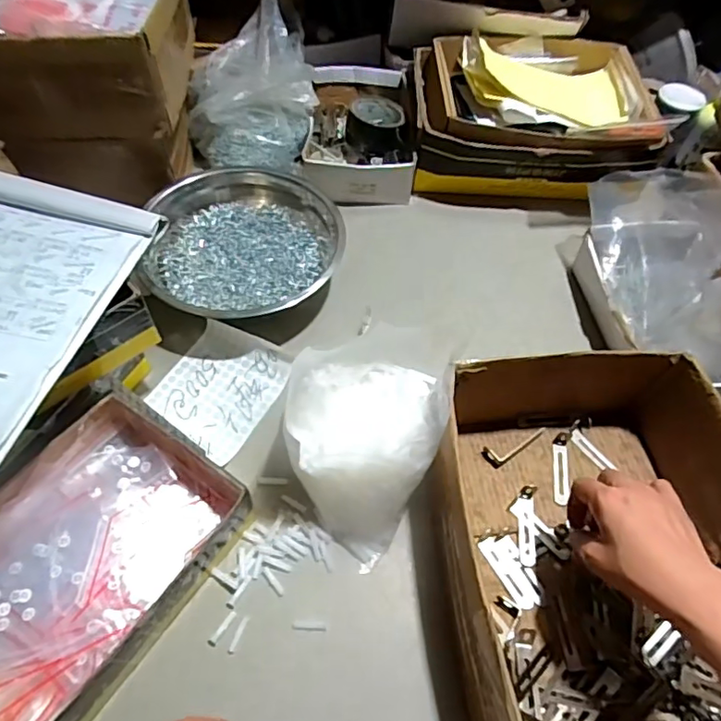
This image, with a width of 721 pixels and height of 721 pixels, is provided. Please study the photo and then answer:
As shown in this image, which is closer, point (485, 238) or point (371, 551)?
point (371, 551)

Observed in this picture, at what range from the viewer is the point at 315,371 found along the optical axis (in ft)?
1.829

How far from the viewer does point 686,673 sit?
45.8 centimetres

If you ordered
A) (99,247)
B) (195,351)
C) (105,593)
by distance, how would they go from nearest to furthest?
(105,593)
(99,247)
(195,351)

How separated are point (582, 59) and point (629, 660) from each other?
82.2 centimetres

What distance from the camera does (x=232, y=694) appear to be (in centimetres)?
47.0

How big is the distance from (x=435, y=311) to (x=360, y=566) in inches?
12.88

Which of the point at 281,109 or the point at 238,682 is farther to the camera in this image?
the point at 281,109

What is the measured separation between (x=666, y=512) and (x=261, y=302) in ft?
1.549

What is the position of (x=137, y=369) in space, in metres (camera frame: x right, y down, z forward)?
(-0.250, 0.010, 0.628)

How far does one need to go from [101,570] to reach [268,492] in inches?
6.51

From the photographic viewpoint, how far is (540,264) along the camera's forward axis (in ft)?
2.491

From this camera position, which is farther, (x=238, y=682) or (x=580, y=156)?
(x=580, y=156)

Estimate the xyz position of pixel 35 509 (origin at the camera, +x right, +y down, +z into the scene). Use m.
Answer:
(-0.296, 0.136, 0.511)

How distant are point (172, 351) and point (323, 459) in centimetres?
25.6

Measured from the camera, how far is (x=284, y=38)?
2.535 ft

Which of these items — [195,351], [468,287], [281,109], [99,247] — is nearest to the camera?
[99,247]

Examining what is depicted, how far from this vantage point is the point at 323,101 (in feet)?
3.098

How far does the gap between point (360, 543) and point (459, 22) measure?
752 mm

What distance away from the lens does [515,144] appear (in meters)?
0.752

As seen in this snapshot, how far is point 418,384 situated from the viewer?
567mm

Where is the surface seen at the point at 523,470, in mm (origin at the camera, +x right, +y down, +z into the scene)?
(171, 116, 587)

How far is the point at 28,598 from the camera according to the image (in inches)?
18.18
